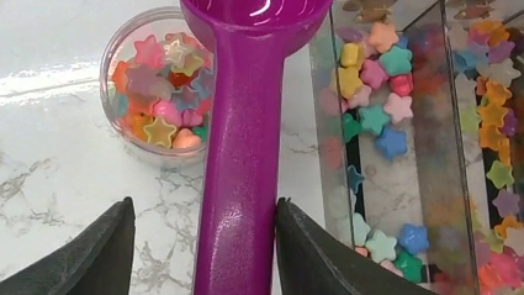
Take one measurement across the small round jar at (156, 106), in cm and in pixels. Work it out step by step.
Physical size ≈ 9.6 cm
Edges: (156, 9), (156, 159)
Size in pixels = 159 - 9 = 150 px
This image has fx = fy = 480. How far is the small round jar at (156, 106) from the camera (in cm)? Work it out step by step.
Distance = focal length · physical size / size in pixels = 480 · 9.6 / 150 = 30.7 cm
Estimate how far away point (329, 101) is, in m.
0.334
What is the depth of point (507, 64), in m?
0.371
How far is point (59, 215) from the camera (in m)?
0.349
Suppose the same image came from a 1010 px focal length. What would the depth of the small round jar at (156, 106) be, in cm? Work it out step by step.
Distance = focal length · physical size / size in pixels = 1010 · 9.6 / 150 = 64.6 cm
